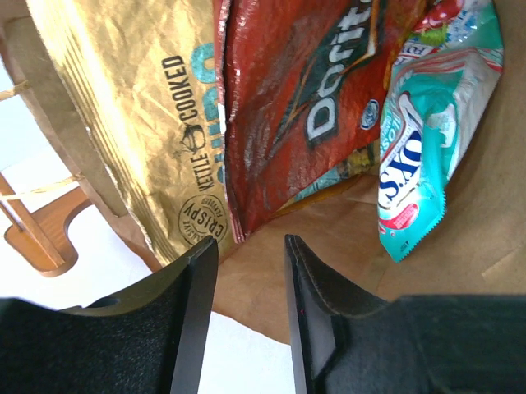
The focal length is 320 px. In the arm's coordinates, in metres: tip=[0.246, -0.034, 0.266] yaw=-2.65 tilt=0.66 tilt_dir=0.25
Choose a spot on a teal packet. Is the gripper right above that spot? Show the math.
Teal packet: at (448, 65)
Where the gripper would land: (376, 117)
Offset right in the picture ≈ 0.037 m
Offset up in the picture ≈ 0.053 m
Picture right, in the arm's axes = (cos(yaw), sin(yaw)) = (cos(-2.65), sin(-2.65)) = (-0.882, -0.472)
Picture up, in the arm's axes = (-sin(yaw), cos(yaw)) = (0.472, -0.882)
Move = offset right * picture right + offset up * picture up = 0.037 * (-0.882, -0.472) + 0.053 * (0.472, -0.882) = (-0.008, -0.064) m
Goal = tip + move = (0.246, -0.034) + (-0.008, -0.064) = (0.238, -0.098) m
Length of the move = sqrt((-0.008)^2 + (-0.064)^2) = 0.064 m
Lined up (within 0.02 m)? 0.064 >= 0.02, so no
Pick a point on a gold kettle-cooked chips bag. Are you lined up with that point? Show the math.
Gold kettle-cooked chips bag: at (134, 61)
Where the gripper would land: (376, 117)
Offset right in the picture ≈ -0.107 m
Offset up in the picture ≈ 0.052 m
Picture right, in the arm's axes = (cos(yaw), sin(yaw)) = (cos(-2.65), sin(-2.65)) = (-0.882, -0.472)
Picture up, in the arm's axes = (-sin(yaw), cos(yaw)) = (0.472, -0.882)
Move = offset right * picture right + offset up * picture up = -0.107 * (-0.882, -0.472) + 0.052 * (0.472, -0.882) = (0.119, 0.005) m
Goal = tip + move = (0.246, -0.034) + (0.119, 0.005) = (0.365, -0.029) m
Length of the move = sqrt(0.119^2 + 0.005^2) = 0.119 m
Lined up (within 0.02 m)? 0.119 >= 0.02, so no
